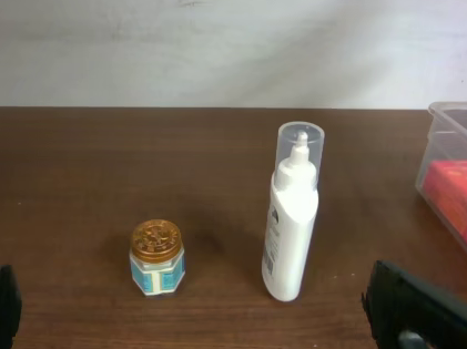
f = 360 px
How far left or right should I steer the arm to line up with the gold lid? Left 3.0 centimeters
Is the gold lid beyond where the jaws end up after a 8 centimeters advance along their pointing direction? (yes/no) Yes
